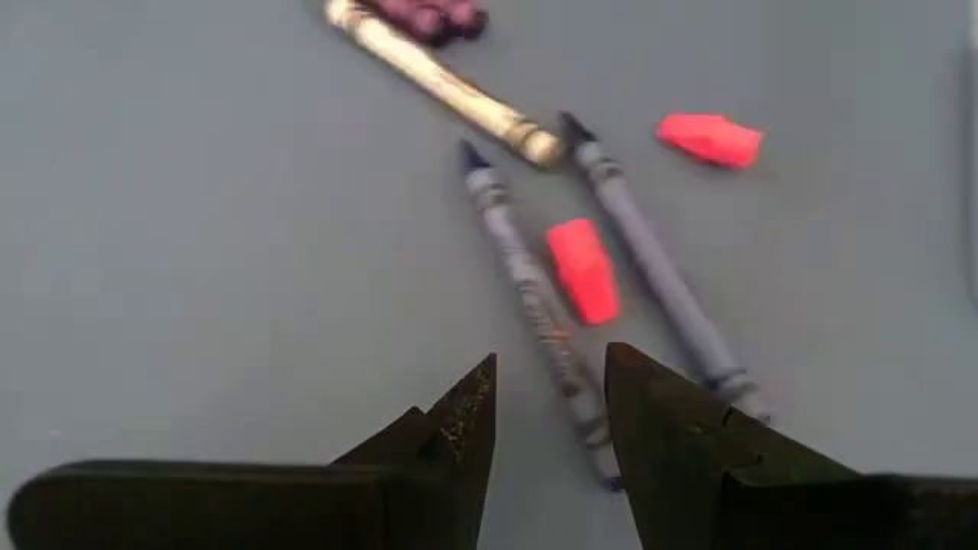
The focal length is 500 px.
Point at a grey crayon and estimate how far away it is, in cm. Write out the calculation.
Position in the image: (544, 312)
Edge pixels: (471, 146), (621, 485)
Size in the image = sqrt((621 - 471)^2 + (485 - 146)^2) = 371 px
Real size: about 9.0 cm
Distance from the camera = focal length * real size / size in the image = 500 * 9.0 / 371 = 12.1 cm
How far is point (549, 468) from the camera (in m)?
0.110
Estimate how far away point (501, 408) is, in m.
0.114
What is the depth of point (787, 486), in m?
0.048
